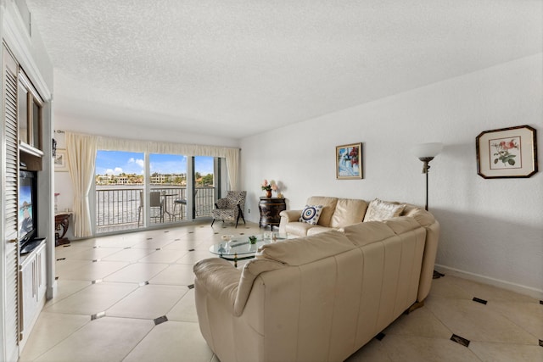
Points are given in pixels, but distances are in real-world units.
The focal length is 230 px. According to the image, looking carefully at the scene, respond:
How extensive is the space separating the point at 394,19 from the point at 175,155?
5454 millimetres

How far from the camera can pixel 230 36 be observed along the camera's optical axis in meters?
2.05

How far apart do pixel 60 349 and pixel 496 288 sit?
4.12 m

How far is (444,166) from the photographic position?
9.93ft

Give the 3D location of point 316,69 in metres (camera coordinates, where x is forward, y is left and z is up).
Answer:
(2.70, -0.52, 1.28)

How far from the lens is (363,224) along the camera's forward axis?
162 cm

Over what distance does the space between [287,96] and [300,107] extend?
1.98 ft

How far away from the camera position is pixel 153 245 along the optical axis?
4.25 metres

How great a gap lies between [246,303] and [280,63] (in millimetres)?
2348

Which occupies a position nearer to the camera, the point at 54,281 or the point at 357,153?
the point at 54,281

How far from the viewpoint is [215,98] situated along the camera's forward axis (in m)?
3.58

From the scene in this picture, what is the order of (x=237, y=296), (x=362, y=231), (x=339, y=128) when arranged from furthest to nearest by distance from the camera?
(x=339, y=128) → (x=362, y=231) → (x=237, y=296)

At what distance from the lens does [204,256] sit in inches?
142

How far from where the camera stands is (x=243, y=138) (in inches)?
266

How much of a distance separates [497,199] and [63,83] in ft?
18.0

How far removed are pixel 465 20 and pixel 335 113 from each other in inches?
99.2

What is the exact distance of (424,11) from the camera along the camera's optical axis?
178 centimetres

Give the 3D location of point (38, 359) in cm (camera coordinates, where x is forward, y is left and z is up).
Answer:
(159, 158, -121)

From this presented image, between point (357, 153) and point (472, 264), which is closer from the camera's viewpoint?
point (472, 264)

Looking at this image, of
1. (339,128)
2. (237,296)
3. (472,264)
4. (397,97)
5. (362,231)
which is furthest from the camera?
(339,128)

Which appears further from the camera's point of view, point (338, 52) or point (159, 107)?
point (159, 107)

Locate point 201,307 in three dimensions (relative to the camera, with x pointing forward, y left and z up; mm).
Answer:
(1564, 469, -846)

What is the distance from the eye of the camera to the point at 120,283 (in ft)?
8.95
